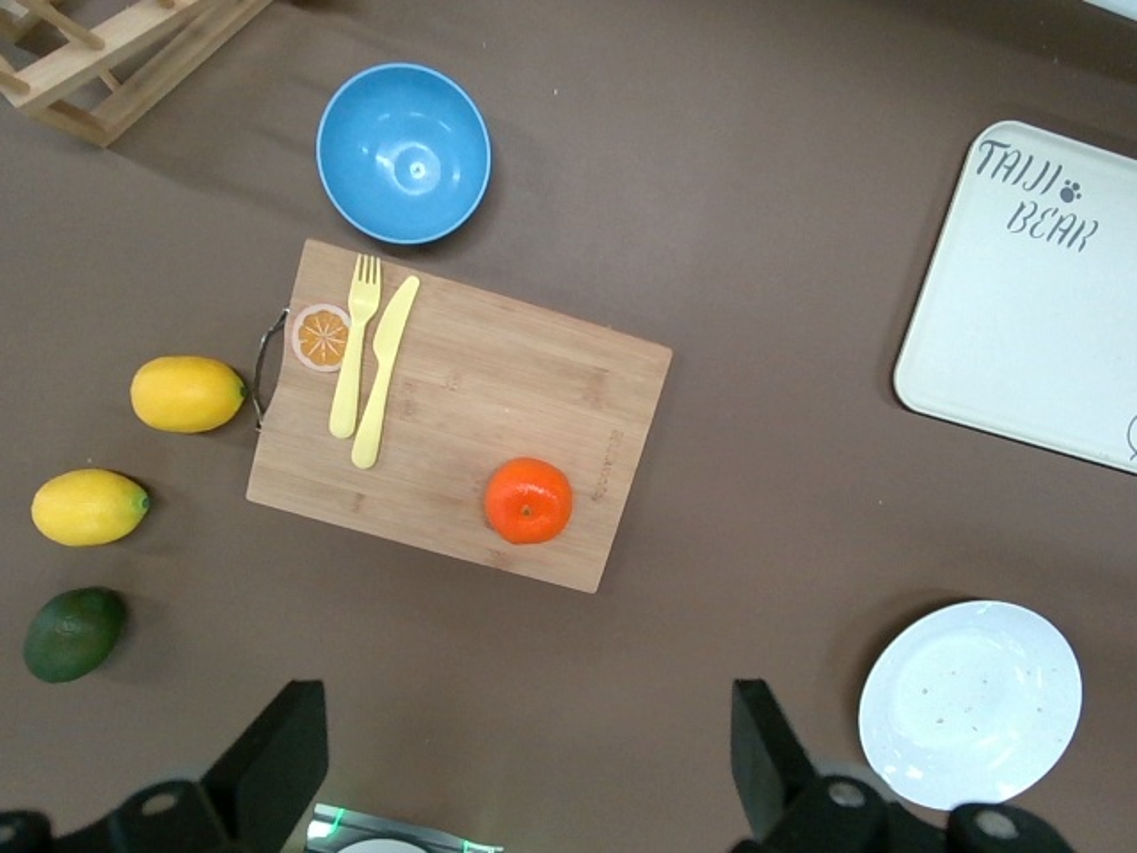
[request] What is the direct line distance between the lime located at x=73, y=635 and the orange located at x=526, y=493? Tell me briefly.
[reply] Somewhere around 40.3 cm.
[request] Estimate how far from the lens the orange located at x=526, y=493 is. Answer in a sentence.
[reply] I'd estimate 56.7 cm.
[request] Give your best guess for how wide the lime located at x=73, y=635 is. Tell me briefly.
[reply] 6.4 cm
[request] Set the gripper width for the orange located at x=526, y=493: how wide is it? Answer in a sentence.
[reply] My estimate is 7.3 cm.
